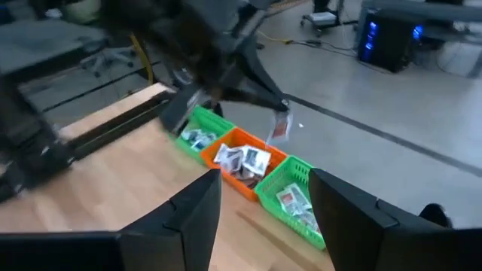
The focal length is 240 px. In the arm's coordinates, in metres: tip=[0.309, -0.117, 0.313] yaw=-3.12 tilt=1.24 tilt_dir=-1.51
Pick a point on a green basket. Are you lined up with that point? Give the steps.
Green basket: at (291, 172)
Spot straight below the gripper: below the image
Error right in the image ≈ 0.046 m
Error up in the image ≈ 0.260 m
Image right, in the arm's axes = (cos(yaw), sin(yaw)) = (cos(-3.12), sin(-3.12)) = (-1.000, -0.022)
Image up, in the arm's axes = (-sin(yaw), cos(yaw)) = (0.022, -1.000)
Move = error right × image right + error up × image up = 0.046 × (-1.000, -0.022) + 0.260 × (0.022, -1.000) = (-0.040, -0.261) m
Goal = tip + move = (0.309, -0.117) + (-0.040, -0.261) = (0.269, -0.378) m
Length of the move = √((-0.040)² + (-0.261)²) = 0.264 m
Lined up (within 0.02 m)? 0.264 ≥ 0.02, so no
